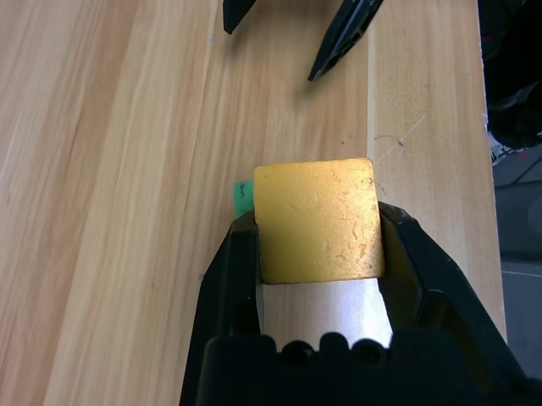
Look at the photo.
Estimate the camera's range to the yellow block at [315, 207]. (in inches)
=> 4.3 inches, roughly.
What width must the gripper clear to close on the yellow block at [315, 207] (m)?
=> Close to 0.039 meters.
